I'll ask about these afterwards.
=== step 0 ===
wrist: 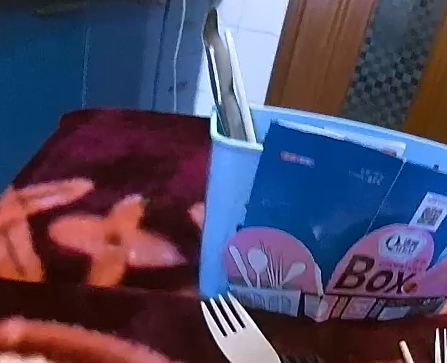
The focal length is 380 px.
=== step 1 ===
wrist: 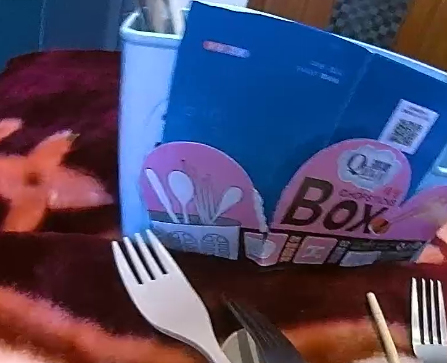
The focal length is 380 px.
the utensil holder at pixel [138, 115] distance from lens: 15 centimeters
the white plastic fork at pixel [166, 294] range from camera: 16 centimeters
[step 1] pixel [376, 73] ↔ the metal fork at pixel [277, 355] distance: 11 centimeters
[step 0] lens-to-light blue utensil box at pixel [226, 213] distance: 20 centimeters
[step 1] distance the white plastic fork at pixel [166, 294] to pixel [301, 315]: 6 centimeters
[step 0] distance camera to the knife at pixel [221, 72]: 20 centimeters
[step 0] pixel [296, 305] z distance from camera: 21 centimeters
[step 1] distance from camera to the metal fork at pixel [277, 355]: 13 centimeters
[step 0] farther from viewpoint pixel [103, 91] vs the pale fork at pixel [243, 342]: pixel [103, 91]
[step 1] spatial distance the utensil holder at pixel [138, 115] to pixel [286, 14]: 135 centimeters
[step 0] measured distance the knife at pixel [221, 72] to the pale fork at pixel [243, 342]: 15 centimeters
